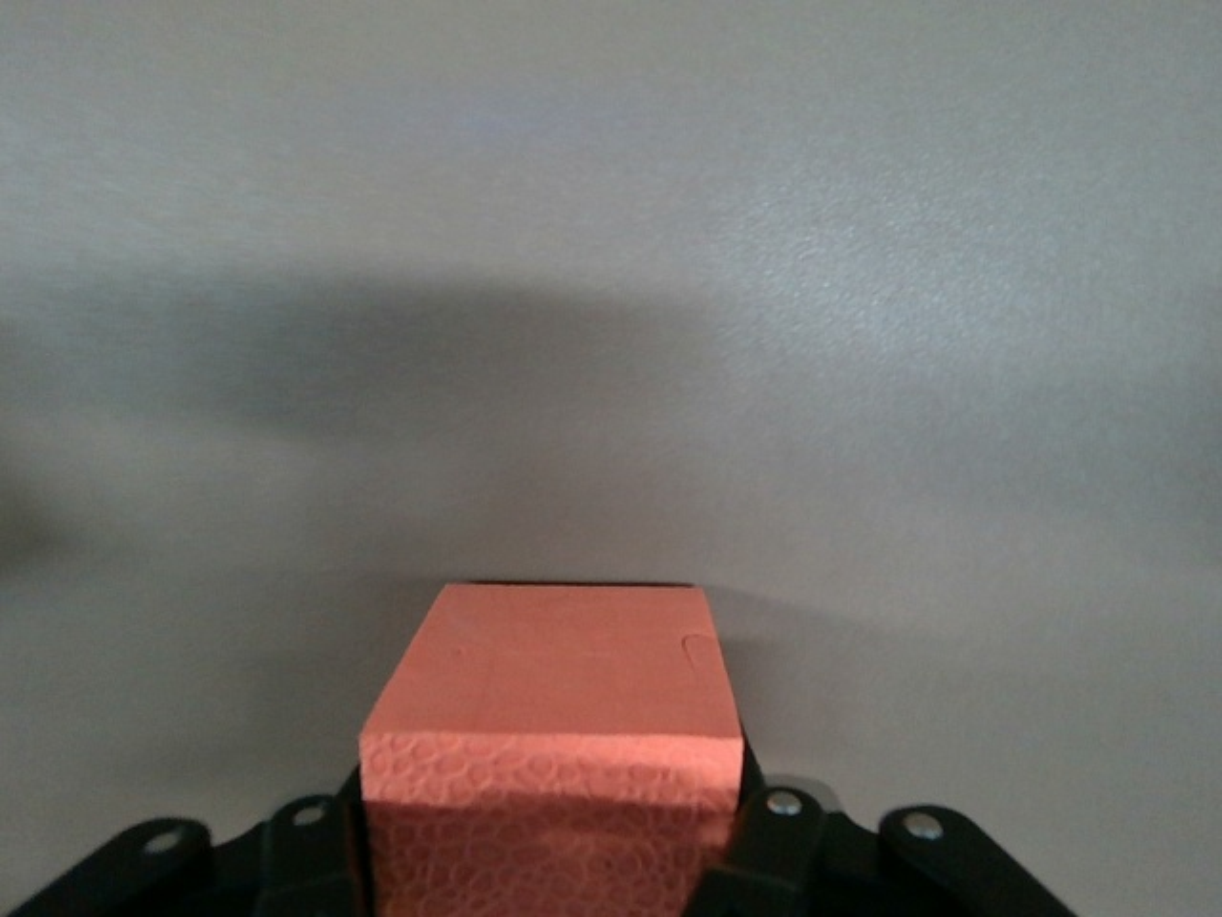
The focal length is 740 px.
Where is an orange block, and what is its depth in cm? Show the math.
Position in the image: (554, 740)
Edges: (361, 750), (741, 750)
Apparent size = 741 - 361 = 380 px
Physical size ~ 5.9 cm
Depth = focal length * physical size / apparent size = 740 * 5.9 / 380 = 11.5 cm
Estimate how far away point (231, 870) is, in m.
0.106
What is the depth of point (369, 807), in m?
0.117
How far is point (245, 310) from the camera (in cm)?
16.4
